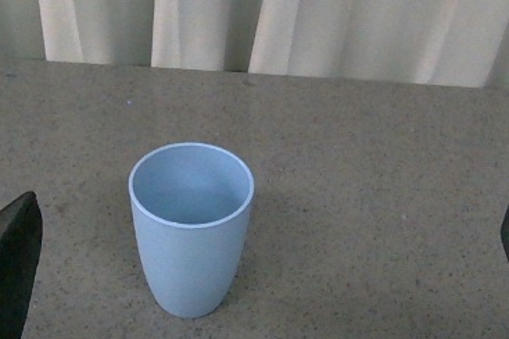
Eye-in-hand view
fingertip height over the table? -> About 261 millimeters.
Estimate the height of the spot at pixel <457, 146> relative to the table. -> About 0 millimeters.
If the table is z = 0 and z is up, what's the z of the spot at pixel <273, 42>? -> About 50 millimeters.
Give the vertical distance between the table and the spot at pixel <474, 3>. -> About 109 millimeters.
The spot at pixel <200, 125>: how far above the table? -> About 0 millimeters.
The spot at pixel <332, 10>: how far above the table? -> About 89 millimeters.
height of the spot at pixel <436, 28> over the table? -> About 74 millimeters.
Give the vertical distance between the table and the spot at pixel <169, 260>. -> About 68 millimeters.
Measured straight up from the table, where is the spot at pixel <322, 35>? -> About 57 millimeters.
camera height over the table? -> About 332 millimeters.
